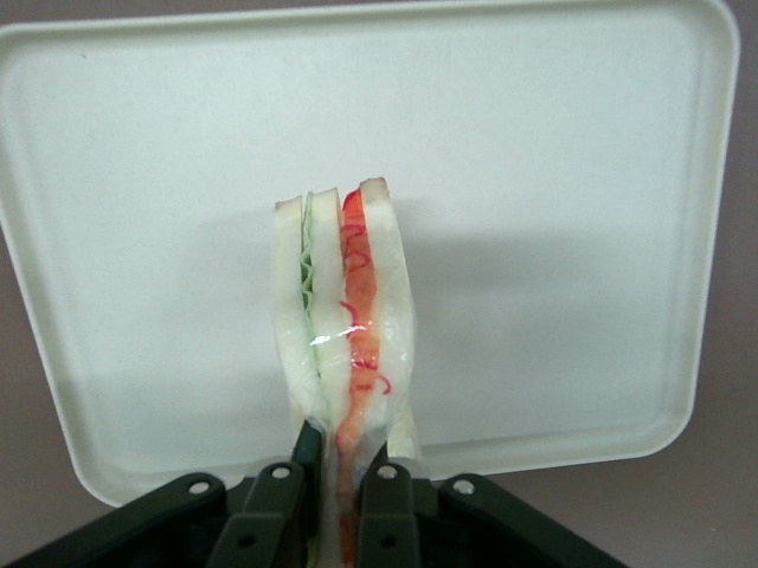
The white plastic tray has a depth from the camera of 250mm.
